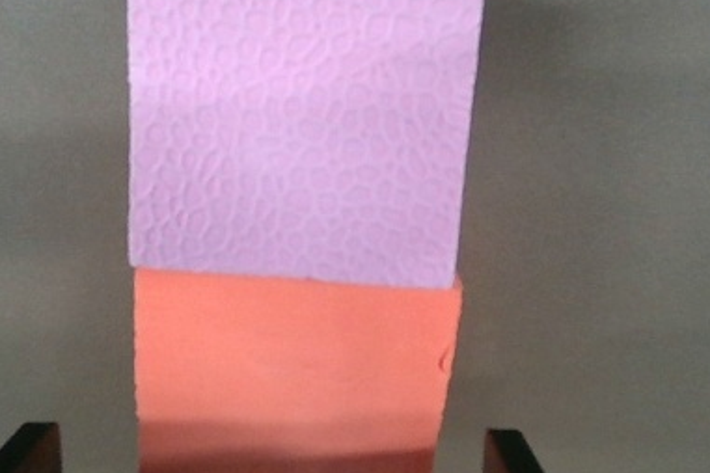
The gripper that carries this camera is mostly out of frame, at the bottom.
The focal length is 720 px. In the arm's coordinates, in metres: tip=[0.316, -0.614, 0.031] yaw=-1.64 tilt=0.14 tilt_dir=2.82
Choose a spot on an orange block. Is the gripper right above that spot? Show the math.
Orange block: pixel (291, 418)
Going straight down, the gripper lands at: (273, 465)
Offset right in the picture ≈ 0.006 m
Offset up in the picture ≈ 0.023 m
Picture right, in the arm's axes = (cos(yaw), sin(yaw)) = (cos(-1.64), sin(-1.64)) = (-0.069, -0.998)
Picture up, in the arm's axes = (-sin(yaw), cos(yaw)) = (0.998, -0.069)
Move = offset right · picture right + offset up · picture up = 0.006 · (-0.069, -0.998) + 0.023 · (0.998, -0.069) = (0.023, -0.008) m
Goal = tip + move = (0.316, -0.614) + (0.023, -0.008) = (0.339, -0.622) m
Distance to move = √(0.023² + (-0.008)²) = 0.024 m
Lined up (within 0.02 m)? 0.024 ≥ 0.02, so no
